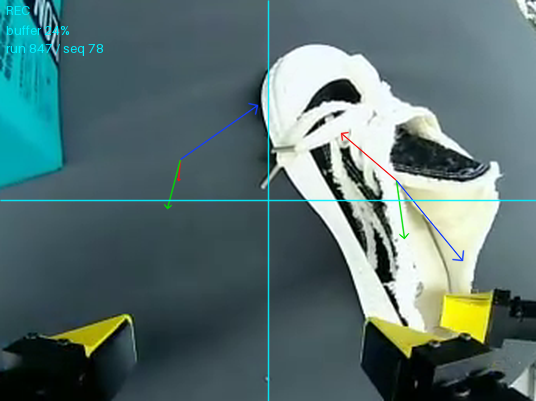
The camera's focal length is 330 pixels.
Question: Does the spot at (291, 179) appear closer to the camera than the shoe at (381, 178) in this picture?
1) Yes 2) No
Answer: 2

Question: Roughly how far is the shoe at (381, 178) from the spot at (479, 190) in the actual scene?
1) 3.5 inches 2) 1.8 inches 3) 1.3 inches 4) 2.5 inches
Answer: 4

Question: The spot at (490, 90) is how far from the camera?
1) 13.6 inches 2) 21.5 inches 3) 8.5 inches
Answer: 1

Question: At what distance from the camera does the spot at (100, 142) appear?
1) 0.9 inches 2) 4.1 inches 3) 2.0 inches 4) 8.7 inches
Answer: 4

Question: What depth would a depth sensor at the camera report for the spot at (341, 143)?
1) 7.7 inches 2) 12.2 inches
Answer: 1

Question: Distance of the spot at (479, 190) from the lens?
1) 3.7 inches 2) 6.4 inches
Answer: 2

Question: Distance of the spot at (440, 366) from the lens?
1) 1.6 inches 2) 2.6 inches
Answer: 2

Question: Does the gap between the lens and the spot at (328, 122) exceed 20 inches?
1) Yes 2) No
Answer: 2

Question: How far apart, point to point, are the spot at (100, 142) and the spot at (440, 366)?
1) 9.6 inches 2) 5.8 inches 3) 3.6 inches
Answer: 1

